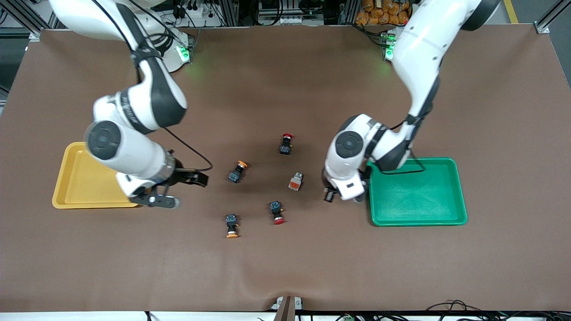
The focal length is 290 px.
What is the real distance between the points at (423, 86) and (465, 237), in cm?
64.8
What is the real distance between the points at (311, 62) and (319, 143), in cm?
38.5
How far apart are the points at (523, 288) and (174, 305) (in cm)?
115.3
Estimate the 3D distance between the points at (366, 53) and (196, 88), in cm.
76.7
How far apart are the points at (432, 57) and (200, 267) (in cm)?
93.0
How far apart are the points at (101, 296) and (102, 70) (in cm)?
93.6
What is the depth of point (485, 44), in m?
1.315
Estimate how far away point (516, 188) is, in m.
1.078
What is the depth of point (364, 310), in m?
0.951
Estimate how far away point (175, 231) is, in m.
1.046
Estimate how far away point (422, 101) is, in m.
0.677
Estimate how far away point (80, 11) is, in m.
0.542
